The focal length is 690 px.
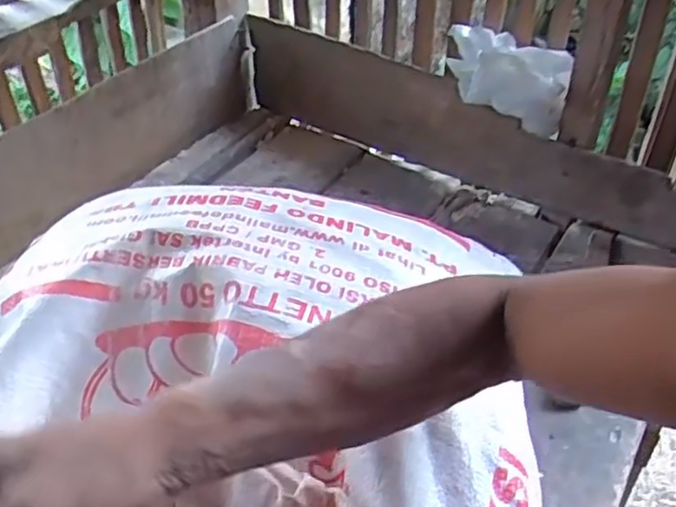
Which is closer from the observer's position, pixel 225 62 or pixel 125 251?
pixel 125 251

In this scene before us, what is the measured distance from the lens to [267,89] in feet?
4.01

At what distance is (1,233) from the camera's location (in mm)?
905

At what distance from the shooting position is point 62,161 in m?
0.93

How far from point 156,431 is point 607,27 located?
2.216ft

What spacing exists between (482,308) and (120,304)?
310 millimetres

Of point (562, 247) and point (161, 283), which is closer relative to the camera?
point (161, 283)

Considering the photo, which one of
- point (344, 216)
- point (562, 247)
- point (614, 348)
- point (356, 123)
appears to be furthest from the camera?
point (356, 123)

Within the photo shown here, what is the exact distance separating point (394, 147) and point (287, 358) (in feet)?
2.40

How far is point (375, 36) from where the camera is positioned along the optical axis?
6.603 feet

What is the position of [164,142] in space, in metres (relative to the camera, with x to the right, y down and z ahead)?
(-0.273, -0.174, 1.088)

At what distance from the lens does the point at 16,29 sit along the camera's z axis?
84.8 centimetres

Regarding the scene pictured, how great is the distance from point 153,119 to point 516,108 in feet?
1.79

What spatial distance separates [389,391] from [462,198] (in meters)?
0.65

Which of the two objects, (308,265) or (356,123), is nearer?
(308,265)

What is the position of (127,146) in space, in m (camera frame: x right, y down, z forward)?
(-0.313, -0.159, 1.028)

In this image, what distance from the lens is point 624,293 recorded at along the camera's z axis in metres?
0.34

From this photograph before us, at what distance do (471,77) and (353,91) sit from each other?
0.688ft

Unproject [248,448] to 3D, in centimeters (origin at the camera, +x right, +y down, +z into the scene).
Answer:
(-4.6, 10.1, 35.9)

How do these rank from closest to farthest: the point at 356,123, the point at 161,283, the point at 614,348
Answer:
the point at 614,348 → the point at 161,283 → the point at 356,123

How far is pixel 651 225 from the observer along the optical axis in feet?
2.81

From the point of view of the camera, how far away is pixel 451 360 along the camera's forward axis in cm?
40.5

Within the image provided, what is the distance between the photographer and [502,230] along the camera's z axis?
0.94 meters
